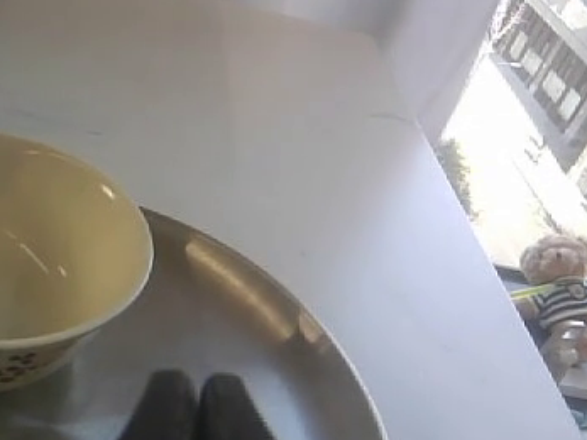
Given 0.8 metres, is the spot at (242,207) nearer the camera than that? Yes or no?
yes
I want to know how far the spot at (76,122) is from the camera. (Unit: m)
0.494 metres
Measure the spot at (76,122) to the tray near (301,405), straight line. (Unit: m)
0.244 metres
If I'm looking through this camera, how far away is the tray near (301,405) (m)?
0.340 metres
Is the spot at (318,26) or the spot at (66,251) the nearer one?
the spot at (66,251)
